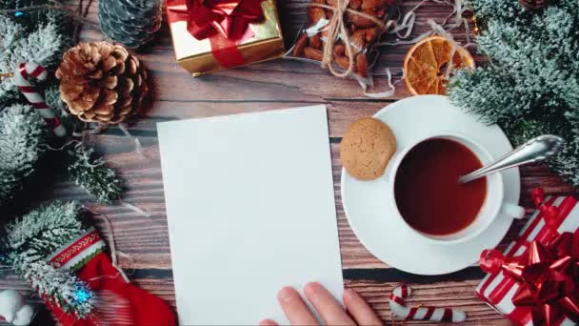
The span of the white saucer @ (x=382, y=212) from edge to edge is 143 mm.
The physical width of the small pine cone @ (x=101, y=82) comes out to 71 mm.
